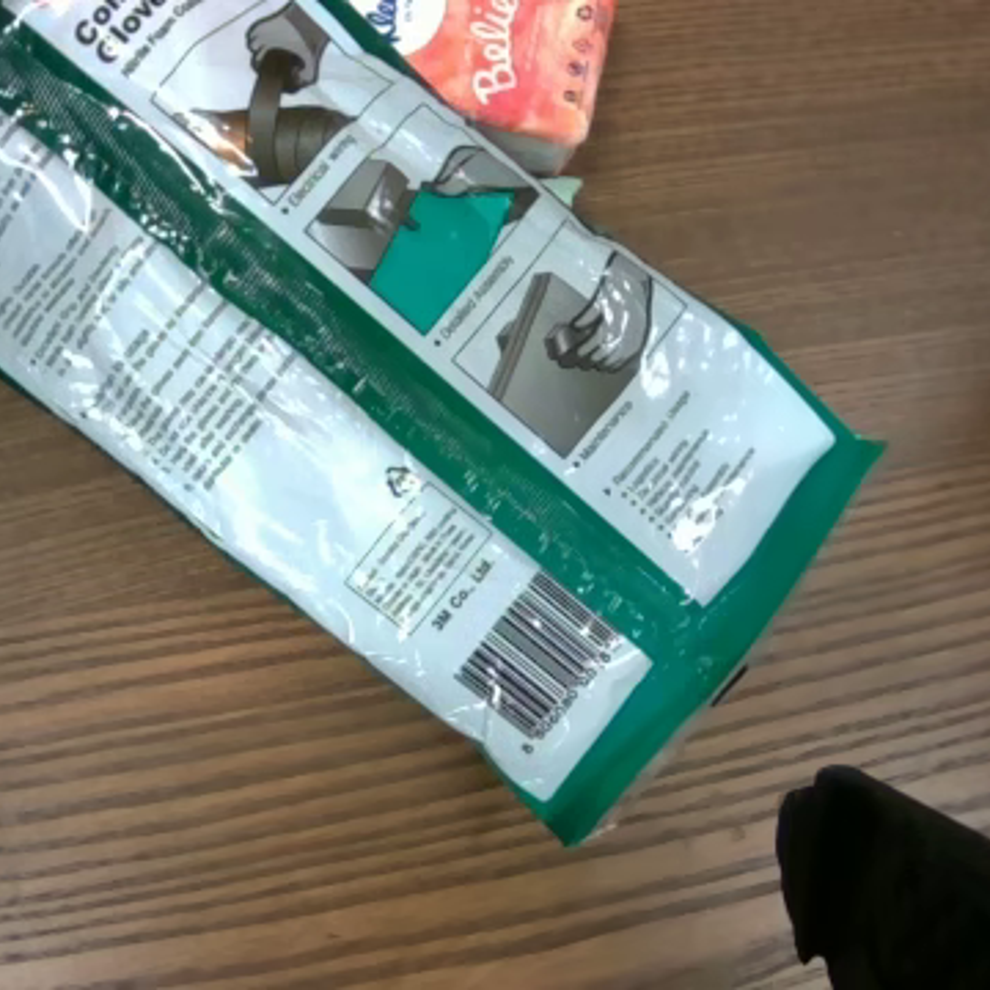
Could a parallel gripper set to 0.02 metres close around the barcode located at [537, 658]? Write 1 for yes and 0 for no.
0
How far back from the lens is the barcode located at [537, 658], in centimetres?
around 23.1 centimetres
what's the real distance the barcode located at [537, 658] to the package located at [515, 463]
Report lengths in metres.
around 0.051 metres
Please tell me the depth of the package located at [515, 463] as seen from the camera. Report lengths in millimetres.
around 225 millimetres
